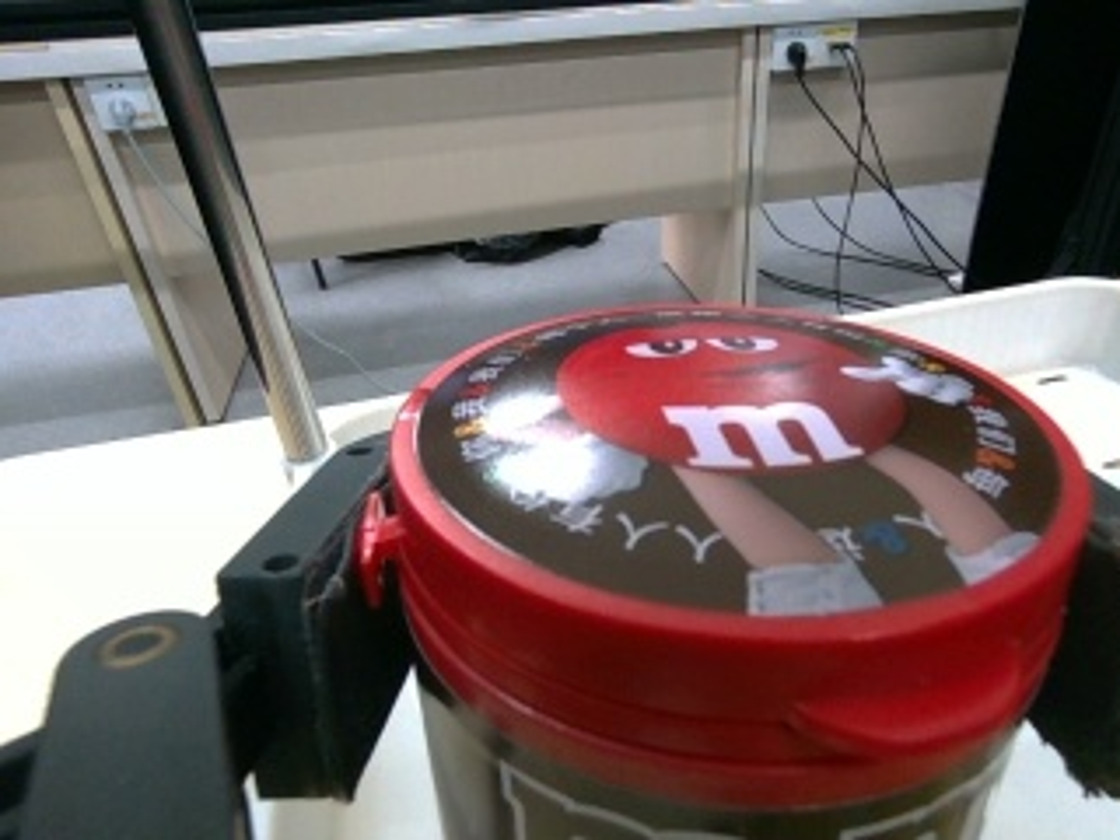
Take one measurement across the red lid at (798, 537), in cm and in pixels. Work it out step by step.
Actual size ≈ 5.8 cm
Opposite edges: (404, 537), (1079, 537)
Apparent size = 1079 − 404 = 675 px
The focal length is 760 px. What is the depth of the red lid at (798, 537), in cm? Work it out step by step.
Distance from the camera = focal length × actual size / apparent size = 760 × 5.8 / 675 = 6.5 cm
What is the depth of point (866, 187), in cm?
185.7
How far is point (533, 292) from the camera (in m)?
1.991
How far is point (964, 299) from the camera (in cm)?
29.0
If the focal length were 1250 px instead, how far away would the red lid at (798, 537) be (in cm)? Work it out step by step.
Distance from the camera = focal length × actual size / apparent size = 1250 × 5.8 / 675 = 10.7 cm
